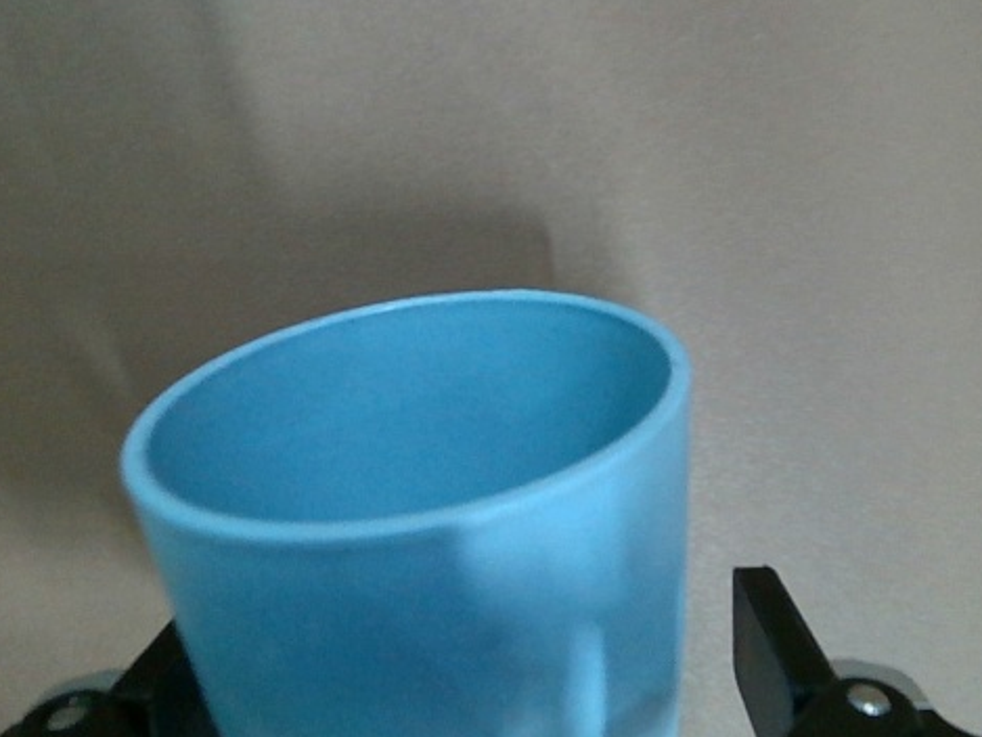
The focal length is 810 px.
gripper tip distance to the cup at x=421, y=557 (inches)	3
